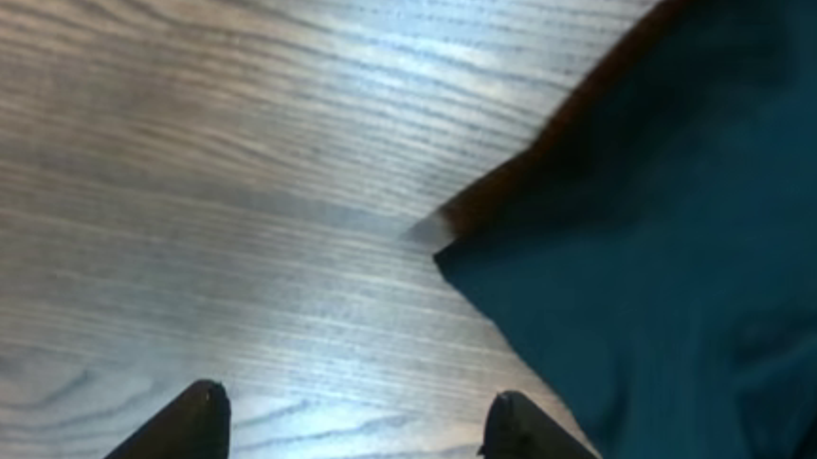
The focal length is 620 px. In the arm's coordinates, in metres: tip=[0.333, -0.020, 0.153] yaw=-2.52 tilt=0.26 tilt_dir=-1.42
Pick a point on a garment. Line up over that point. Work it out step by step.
Garment: at (736, 205)
Spot straight below the gripper: (312, 189)
Error right in the picture: about 0.180 m
Error up in the picture: about -0.006 m
Picture right, in the arm's axes = (cos(yaw), sin(yaw)) = (cos(-2.52), sin(-2.52)) = (-0.813, -0.582)
Picture up, in the arm's axes = (-sin(yaw), cos(yaw)) = (0.582, -0.813)
Move = error right * picture right + error up * picture up = 0.180 * (-0.813, -0.582) + (-0.006) * (0.582, -0.813) = (-0.150, -0.100) m
Goal = tip + move = (0.333, -0.020) + (-0.150, -0.100) = (0.183, -0.120) m
Distance to move = sqrt((-0.150)^2 + (-0.100)^2) = 0.180 m
Lined up already (within 0.02 m)? 0.180 >= 0.02, so no
